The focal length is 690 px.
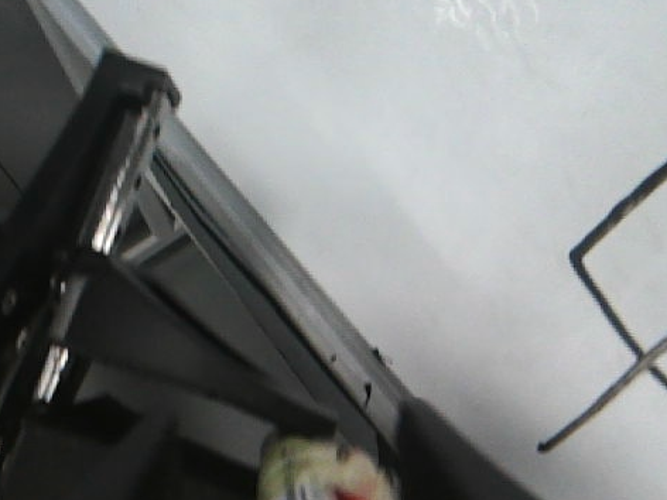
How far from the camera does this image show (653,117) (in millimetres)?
202

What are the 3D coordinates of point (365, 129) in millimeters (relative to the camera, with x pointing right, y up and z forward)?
(12, 45, 262)

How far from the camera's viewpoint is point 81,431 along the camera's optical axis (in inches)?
6.32

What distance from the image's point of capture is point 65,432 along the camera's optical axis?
160mm

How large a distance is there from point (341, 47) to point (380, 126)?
3.6 centimetres

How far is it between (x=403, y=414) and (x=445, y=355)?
142mm

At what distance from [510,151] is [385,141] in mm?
49

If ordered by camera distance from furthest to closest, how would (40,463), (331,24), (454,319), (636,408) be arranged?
(331,24), (454,319), (636,408), (40,463)

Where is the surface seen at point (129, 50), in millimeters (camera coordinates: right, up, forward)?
(-105, 103, 354)

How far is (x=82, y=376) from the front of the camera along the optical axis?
17.0cm

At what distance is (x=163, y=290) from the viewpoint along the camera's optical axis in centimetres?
16.9

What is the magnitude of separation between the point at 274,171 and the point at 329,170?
0.102 ft

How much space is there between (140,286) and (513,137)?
0.130 meters

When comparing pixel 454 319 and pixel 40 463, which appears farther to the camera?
pixel 454 319

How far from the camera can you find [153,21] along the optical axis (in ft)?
1.114

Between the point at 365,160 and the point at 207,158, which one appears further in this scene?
the point at 207,158

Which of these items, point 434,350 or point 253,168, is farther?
point 253,168

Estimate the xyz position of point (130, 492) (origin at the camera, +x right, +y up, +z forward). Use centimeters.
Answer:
(-2.4, -2.9, 8.0)

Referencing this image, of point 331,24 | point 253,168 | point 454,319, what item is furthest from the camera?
point 253,168

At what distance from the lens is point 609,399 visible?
21.6cm

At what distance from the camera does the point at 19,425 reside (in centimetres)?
16.5

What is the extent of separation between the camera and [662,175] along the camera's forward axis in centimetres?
20.2

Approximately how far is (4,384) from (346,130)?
15.4 cm
